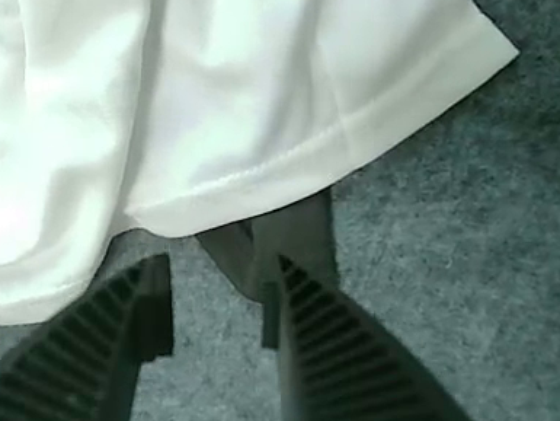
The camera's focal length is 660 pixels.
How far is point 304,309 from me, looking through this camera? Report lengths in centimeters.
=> 11.5 centimeters.
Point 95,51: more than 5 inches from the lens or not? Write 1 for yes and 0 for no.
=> 1
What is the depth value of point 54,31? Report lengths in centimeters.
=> 18.3 centimeters.
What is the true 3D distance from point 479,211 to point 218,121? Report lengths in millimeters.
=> 95 millimeters.
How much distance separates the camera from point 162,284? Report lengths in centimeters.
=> 12.3 centimeters.
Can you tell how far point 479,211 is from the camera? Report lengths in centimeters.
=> 23.4 centimeters.
